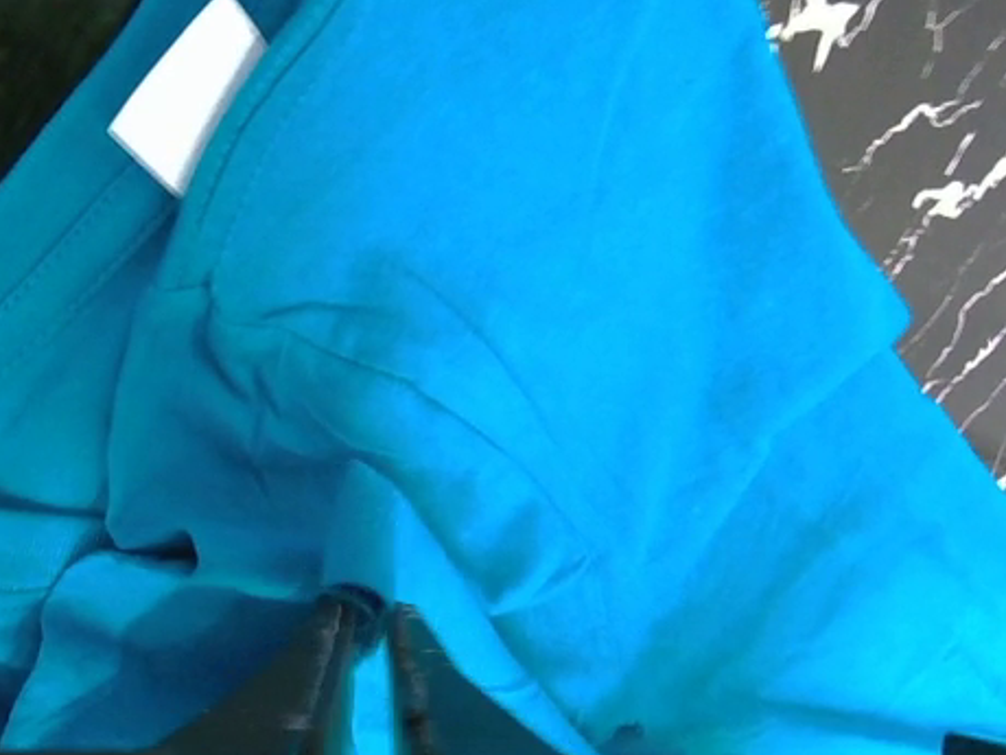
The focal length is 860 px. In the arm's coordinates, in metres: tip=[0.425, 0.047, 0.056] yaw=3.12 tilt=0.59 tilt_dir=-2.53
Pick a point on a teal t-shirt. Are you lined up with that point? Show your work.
Teal t-shirt: at (552, 303)
Where the gripper would land: (355, 602)
Gap right in the image: about 0.063 m
Gap up in the image: about 0.037 m
Image right, in the arm's axes = (cos(yaw), sin(yaw)) = (cos(3.12), sin(3.12)) = (-1.000, 0.022)
Image up, in the arm's axes = (-sin(yaw), cos(yaw)) = (-0.022, -1.000)
Move = gap right * image right + gap up * image up = 0.063 * (-1.000, 0.022) + 0.037 * (-0.022, -1.000) = (-0.064, -0.036) m
New position = tip + move = (0.425, 0.047) + (-0.064, -0.036) = (0.361, 0.011) m
Distance to move = sqrt((-0.064)^2 + (-0.036)^2) = 0.073 m
Lined up (within 0.02 m)? 0.073 >= 0.02, so no
